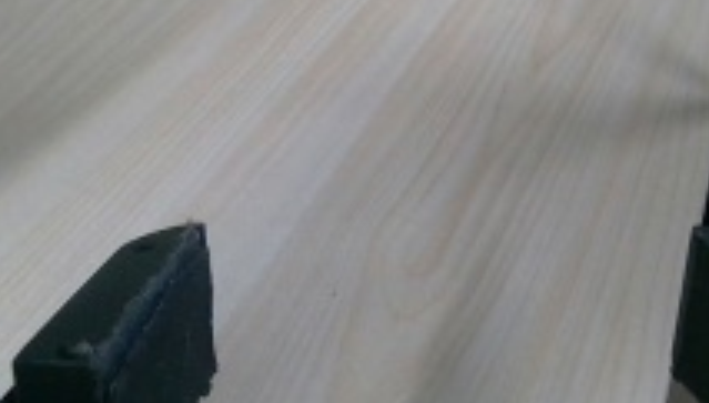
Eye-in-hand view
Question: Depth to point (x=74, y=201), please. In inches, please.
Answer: 7.8 inches.

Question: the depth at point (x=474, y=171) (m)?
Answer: 0.219 metres.

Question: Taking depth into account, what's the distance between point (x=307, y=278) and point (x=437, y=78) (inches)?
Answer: 3.7 inches.

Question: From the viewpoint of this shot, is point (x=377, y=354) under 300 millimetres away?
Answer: Yep.

